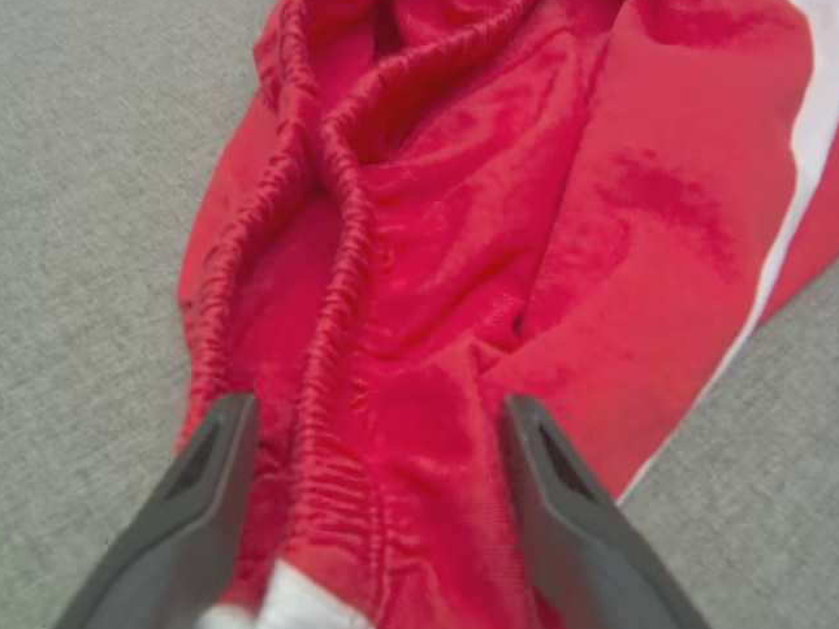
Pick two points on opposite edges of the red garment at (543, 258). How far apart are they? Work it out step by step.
Actual size ≈ 13.1 cm
Edges: (256, 48), (711, 382)
Size in the image = √((711 − 256)² + (382 − 48)²) = 564 px
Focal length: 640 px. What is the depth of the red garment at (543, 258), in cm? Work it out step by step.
Distance from the camera = focal length × actual size / size in the image = 640 × 13.1 / 564 = 14.9 cm
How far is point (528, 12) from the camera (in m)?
0.163
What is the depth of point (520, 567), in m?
0.097
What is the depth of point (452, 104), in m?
0.148
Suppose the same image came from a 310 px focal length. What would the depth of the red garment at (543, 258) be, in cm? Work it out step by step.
Distance from the camera = focal length × actual size / size in the image = 310 × 13.1 / 564 = 7.2 cm
